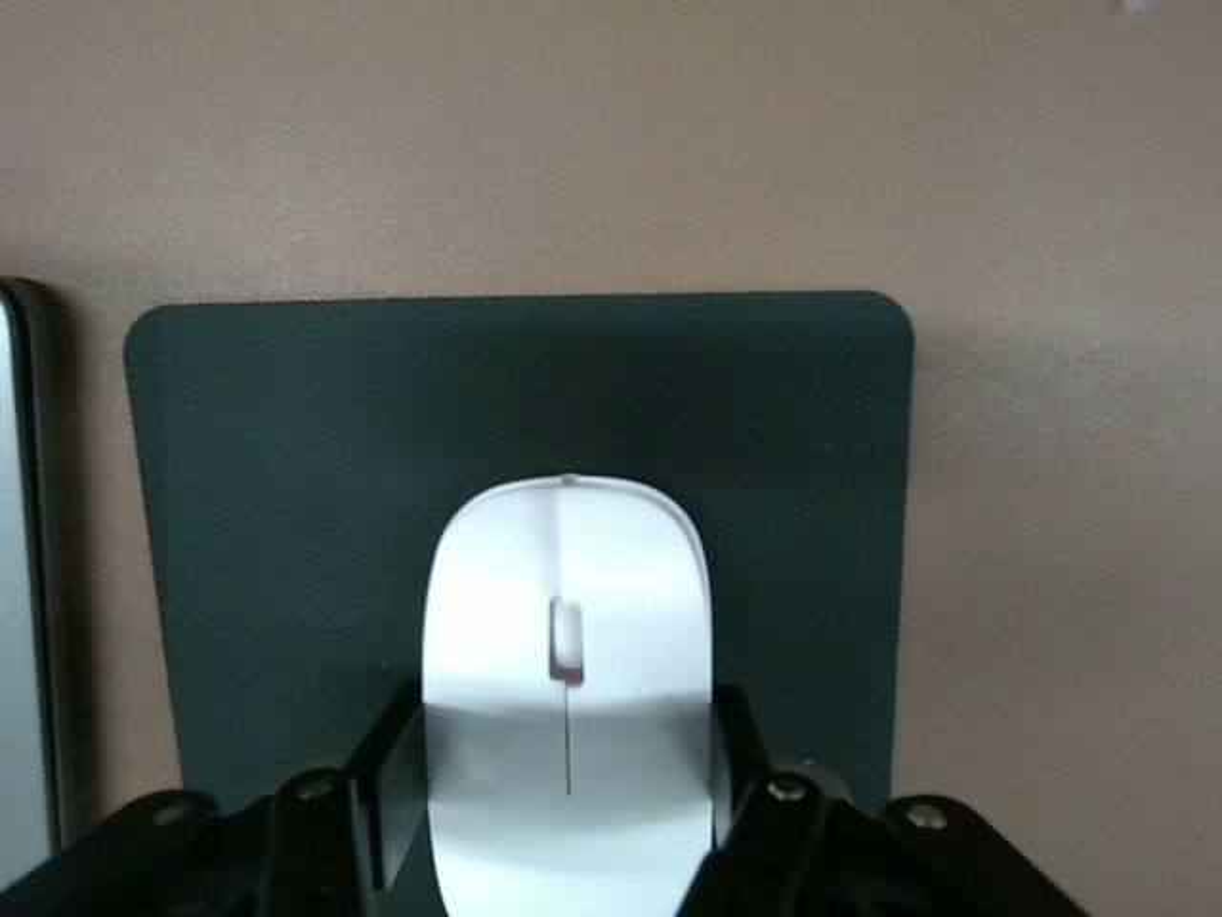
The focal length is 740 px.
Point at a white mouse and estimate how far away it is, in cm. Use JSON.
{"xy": [566, 612], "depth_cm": 14.4}
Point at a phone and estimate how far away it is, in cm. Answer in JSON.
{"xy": [35, 784], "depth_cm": 15.2}
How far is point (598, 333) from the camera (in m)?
0.152
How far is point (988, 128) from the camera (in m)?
0.150
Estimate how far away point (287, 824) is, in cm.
10.6
